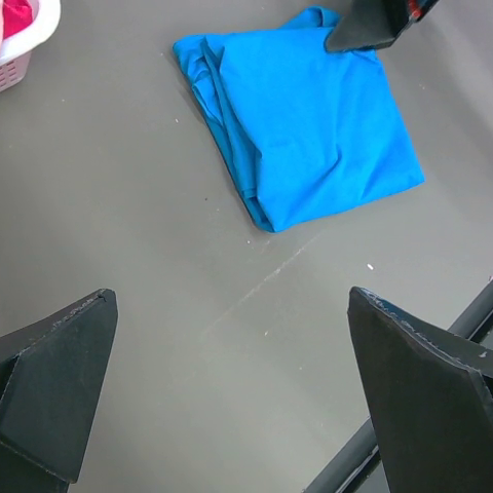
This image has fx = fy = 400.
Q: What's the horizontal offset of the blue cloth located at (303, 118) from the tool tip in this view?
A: Something like 7.4 cm to the right.
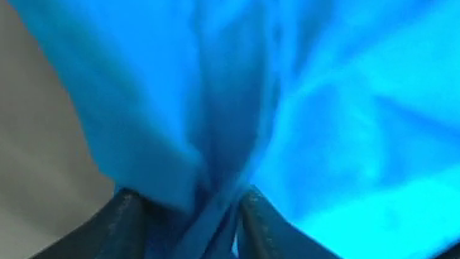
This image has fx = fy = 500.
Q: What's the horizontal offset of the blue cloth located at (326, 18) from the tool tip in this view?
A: Something like 4.4 cm to the right.
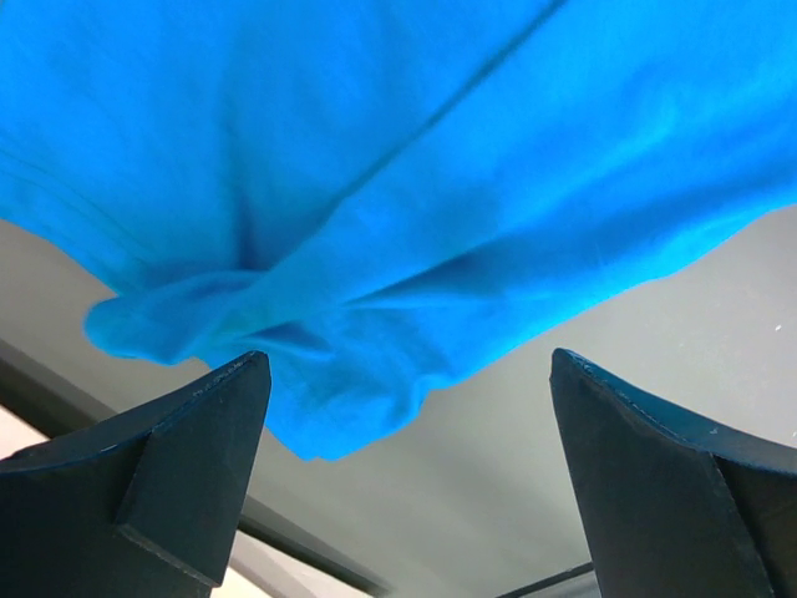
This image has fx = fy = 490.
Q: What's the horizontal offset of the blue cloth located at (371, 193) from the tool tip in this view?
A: Something like 1.2 cm to the left.
